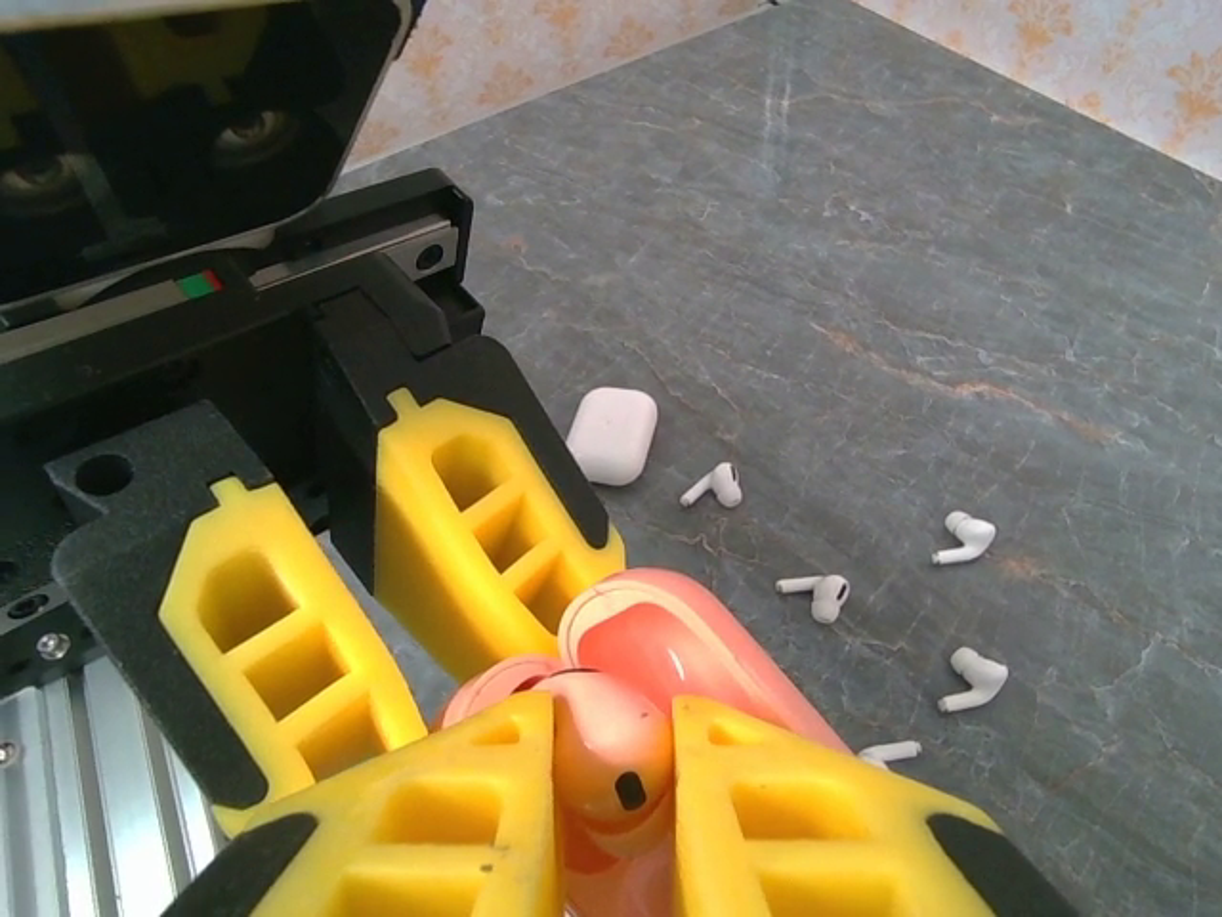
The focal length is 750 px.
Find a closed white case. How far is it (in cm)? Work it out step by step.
Location: (615, 436)
Opposite edges: (573, 422), (649, 448)
Apparent size = sqrt((649 - 573)**2 + (448 - 422)**2) = 80 px
Actual size ~ 4.4 cm
Depth = focal length * actual size / apparent size = 750 * 4.4 / 80 = 41.3 cm
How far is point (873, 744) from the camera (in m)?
0.32
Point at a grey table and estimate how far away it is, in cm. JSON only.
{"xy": [955, 249], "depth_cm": 49.3}
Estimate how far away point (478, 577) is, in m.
0.11
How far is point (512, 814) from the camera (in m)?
0.06
